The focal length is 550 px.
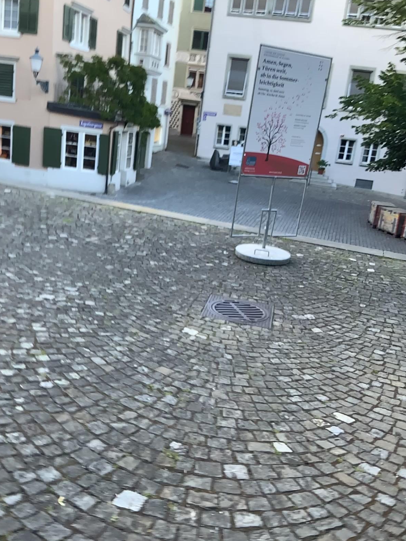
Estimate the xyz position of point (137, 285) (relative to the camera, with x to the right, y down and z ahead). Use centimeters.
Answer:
(-56, 13, 475)

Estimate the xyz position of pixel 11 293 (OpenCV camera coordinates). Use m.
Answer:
(-1.41, 0.17, 4.05)

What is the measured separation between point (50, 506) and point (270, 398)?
144 cm

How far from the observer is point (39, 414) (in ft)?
8.05

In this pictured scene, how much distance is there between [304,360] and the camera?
3660 millimetres

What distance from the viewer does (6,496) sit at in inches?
74.4

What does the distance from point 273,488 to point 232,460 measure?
0.75ft

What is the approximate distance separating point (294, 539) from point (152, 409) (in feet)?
3.22

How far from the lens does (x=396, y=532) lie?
6.67 feet

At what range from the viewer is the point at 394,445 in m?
2.67

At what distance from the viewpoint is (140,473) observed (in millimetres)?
2160

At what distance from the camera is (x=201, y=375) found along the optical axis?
3.19m

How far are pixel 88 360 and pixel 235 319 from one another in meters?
1.49

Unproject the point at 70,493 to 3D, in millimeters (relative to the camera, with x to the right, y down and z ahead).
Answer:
(-469, 793, 1966)

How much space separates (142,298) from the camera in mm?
4440

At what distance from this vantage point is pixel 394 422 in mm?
2915
